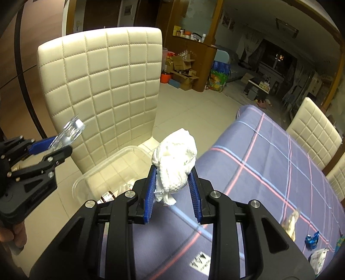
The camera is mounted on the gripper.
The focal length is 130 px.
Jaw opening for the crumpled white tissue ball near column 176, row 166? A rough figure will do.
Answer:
Around 4 cm.
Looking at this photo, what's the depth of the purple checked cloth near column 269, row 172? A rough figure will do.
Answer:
Around 25 cm.
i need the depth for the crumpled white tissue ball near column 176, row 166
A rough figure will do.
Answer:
Around 11 cm.
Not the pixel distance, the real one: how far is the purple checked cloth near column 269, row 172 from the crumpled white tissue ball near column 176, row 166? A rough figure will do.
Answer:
Around 28 cm.
